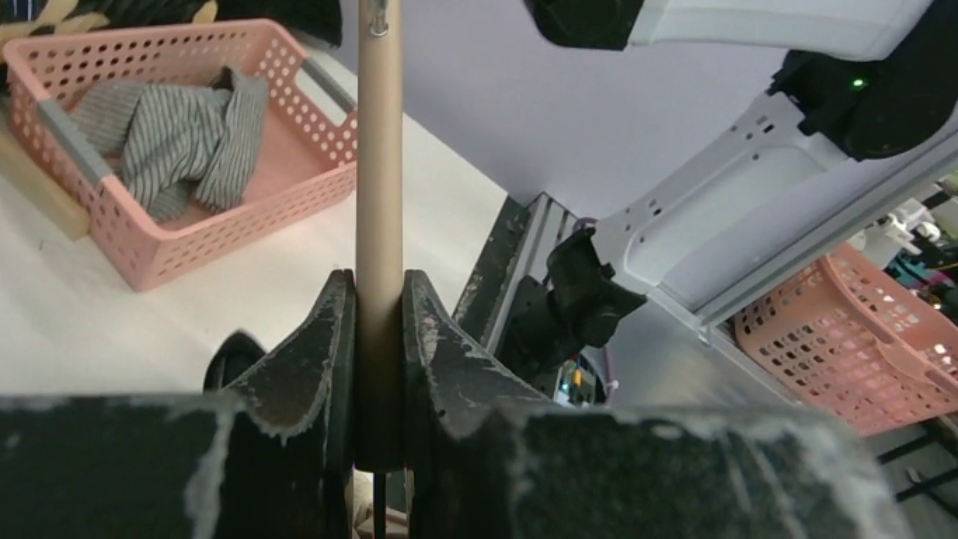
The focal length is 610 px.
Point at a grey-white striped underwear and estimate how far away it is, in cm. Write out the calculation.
Position in the image: (180, 131)
Edges: (168, 85), (178, 215)
Apparent size = √((178 - 168)² + (215 - 85)²) = 130 px
True size ≈ 11.4 cm
Depth = focal length · true size / apparent size = 610 · 11.4 / 130 = 53.5 cm
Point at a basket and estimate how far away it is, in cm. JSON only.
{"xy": [254, 40], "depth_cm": 66.1}
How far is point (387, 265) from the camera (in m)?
0.126
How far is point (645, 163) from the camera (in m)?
0.824
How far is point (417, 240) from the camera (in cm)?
68.0
